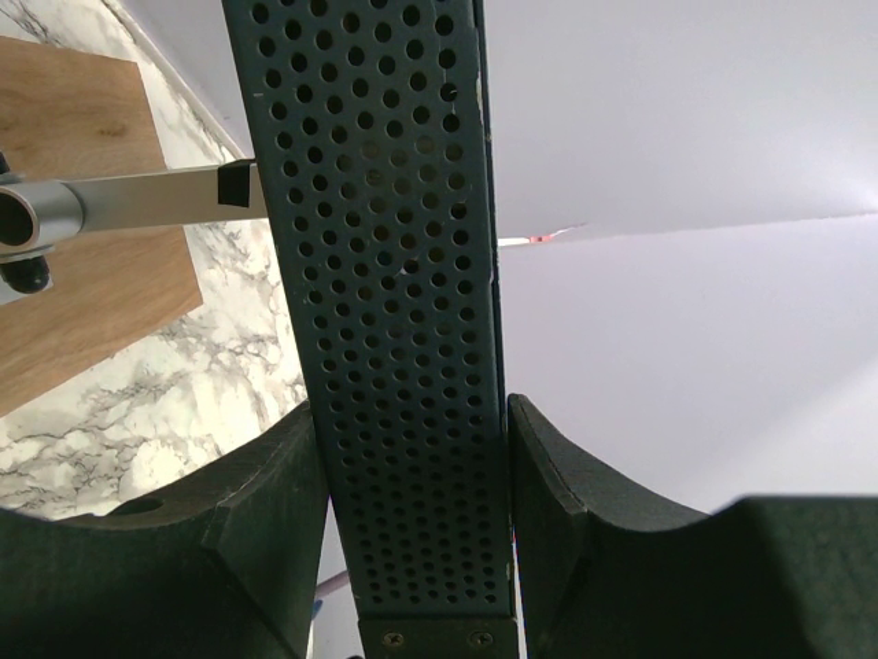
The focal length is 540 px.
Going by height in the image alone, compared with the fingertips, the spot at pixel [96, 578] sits lower.
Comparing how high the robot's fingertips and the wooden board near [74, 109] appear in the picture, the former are lower.
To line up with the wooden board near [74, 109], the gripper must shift left.
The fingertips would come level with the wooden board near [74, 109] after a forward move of 11.8 inches.
